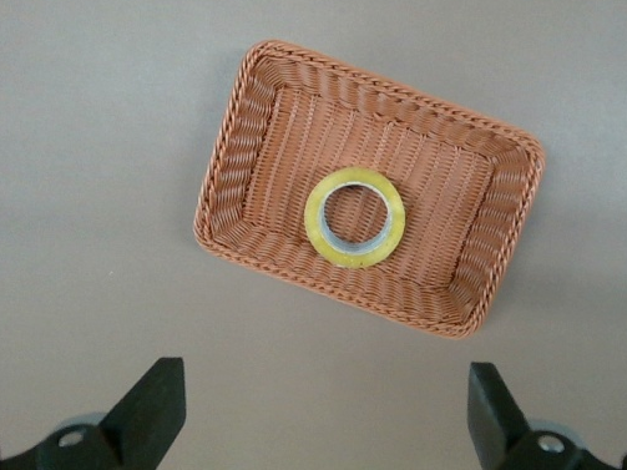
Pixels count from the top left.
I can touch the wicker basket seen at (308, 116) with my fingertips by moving 4.9 centimetres to the left, 13.2 centimetres up and 42.5 centimetres forward.
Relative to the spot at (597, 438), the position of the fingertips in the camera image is higher.
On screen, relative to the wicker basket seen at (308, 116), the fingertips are lower.
